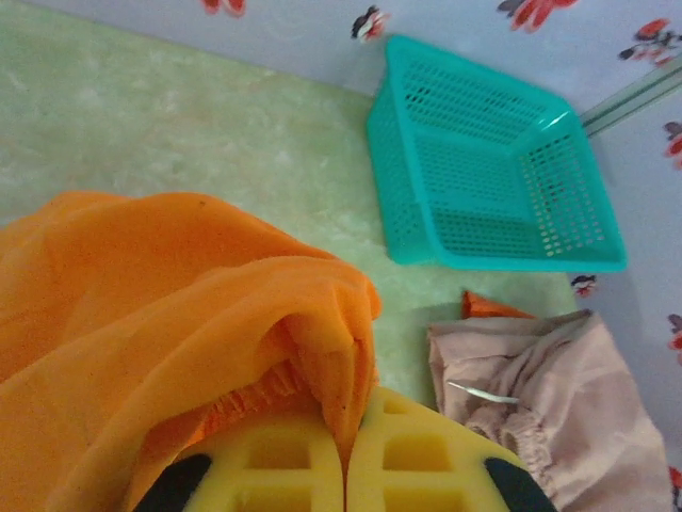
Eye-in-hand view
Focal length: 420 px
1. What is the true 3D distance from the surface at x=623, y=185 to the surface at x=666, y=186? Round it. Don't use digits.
Six centimetres
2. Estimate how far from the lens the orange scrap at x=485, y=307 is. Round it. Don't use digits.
Fifty-one centimetres
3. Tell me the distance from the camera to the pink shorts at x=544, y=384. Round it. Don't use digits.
Forty centimetres
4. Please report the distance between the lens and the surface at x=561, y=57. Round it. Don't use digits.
Fifty-three centimetres
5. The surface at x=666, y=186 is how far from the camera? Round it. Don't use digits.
Sixty centimetres
